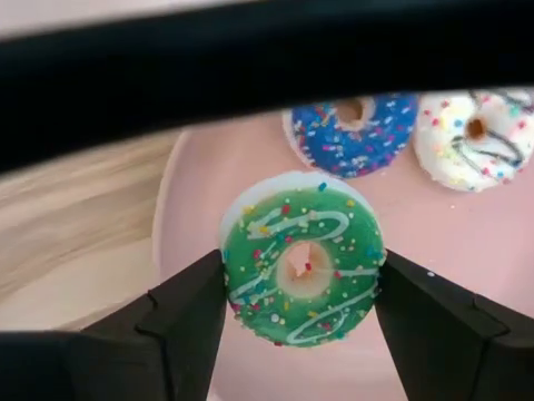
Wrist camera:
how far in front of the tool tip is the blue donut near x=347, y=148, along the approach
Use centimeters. Around 5.2 centimeters forward.
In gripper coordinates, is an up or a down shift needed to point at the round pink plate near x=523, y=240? In the tool frame, pointing straight at the round pink plate near x=523, y=240 requires the gripper to move down.
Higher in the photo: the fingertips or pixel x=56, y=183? In the photo, pixel x=56, y=183 appears higher than the fingertips.
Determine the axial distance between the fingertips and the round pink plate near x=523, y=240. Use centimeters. 6.7 centimeters more.
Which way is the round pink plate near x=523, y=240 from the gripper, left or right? Right, I think.
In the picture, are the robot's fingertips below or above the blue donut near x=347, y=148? In the picture, the robot's fingertips are below the blue donut near x=347, y=148.
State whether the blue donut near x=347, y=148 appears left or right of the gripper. The answer is right.
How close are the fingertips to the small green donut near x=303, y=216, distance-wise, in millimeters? Around 22 millimeters to the small green donut near x=303, y=216.
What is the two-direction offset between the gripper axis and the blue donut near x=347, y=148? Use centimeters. The in-plane displacement from the gripper axis to the blue donut near x=347, y=148 amounts to 2.2 centimeters right and 2.6 centimeters up.
